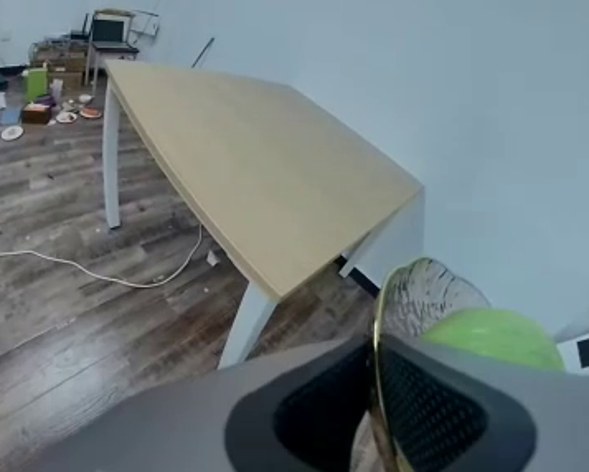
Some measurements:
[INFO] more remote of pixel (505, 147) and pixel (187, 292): pixel (187, 292)
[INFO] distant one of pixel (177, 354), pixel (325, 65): pixel (325, 65)
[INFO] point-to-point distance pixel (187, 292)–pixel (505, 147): 60.9 inches
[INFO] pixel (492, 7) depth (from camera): 22.7 inches
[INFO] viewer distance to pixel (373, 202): 28.1 inches
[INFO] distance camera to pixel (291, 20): 48.5 inches
